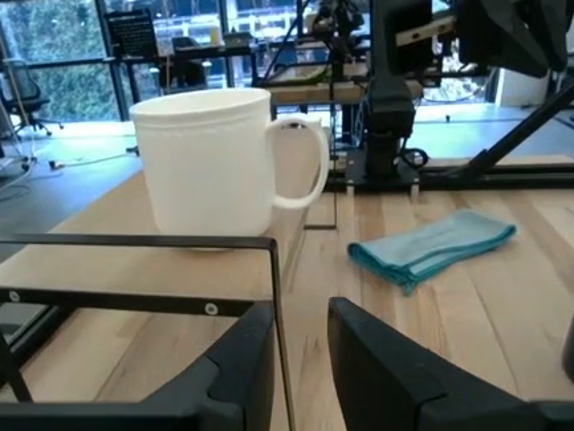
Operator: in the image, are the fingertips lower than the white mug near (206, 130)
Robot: Yep
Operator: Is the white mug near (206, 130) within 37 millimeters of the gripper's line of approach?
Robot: Nope
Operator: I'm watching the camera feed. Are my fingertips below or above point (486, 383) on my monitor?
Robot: Above
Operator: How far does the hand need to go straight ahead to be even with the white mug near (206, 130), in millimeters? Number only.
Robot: 148
